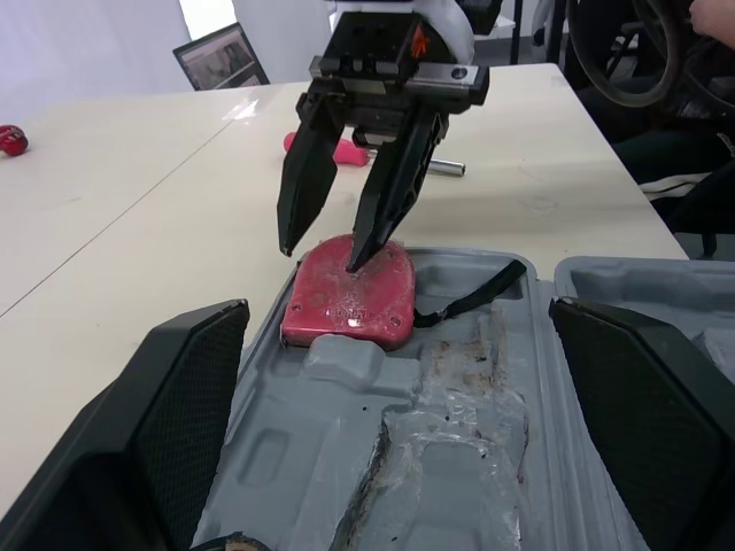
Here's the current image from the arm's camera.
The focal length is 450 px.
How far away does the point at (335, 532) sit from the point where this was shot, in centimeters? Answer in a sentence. The camera is separated from the point at (335, 532) by 13.2 centimeters.
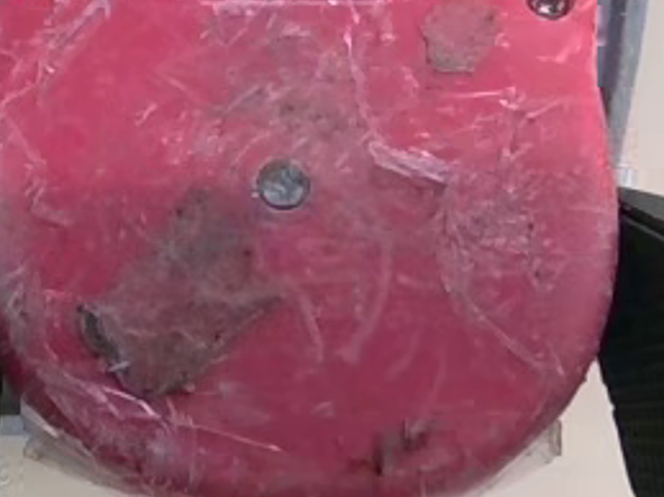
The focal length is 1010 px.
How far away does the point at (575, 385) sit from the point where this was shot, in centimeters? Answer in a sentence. The camera is separated from the point at (575, 385) by 9.1 centimeters.
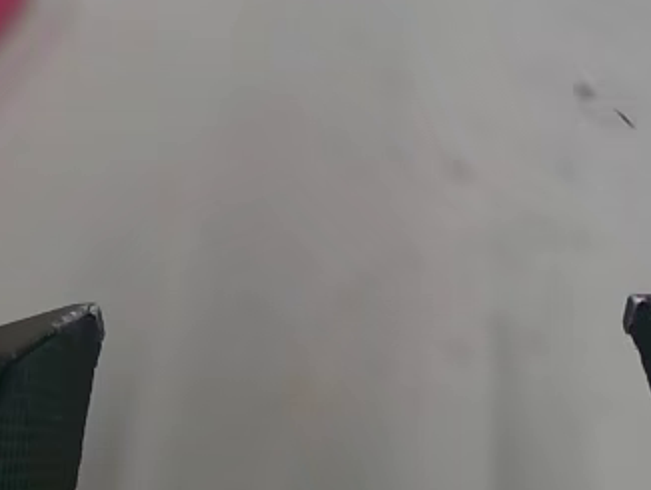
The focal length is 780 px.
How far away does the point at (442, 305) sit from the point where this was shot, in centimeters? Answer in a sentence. The camera is separated from the point at (442, 305) by 17.0 centimeters.
